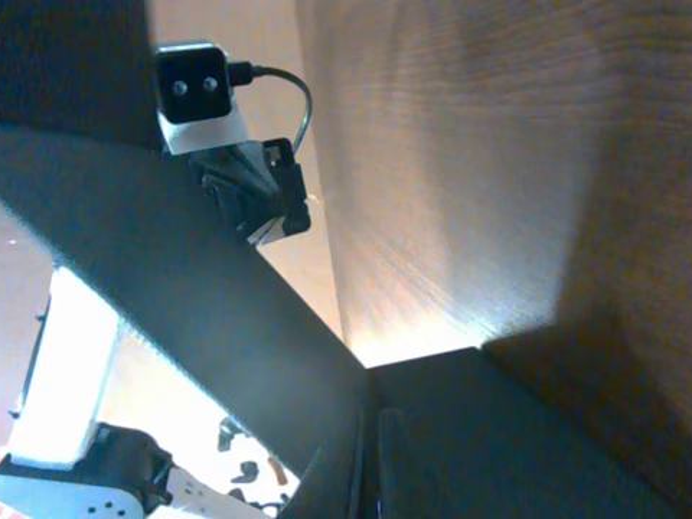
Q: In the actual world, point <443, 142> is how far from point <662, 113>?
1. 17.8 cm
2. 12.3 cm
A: 1
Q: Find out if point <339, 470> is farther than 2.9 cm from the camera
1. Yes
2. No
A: 1
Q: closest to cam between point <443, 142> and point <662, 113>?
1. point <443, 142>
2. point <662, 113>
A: 2
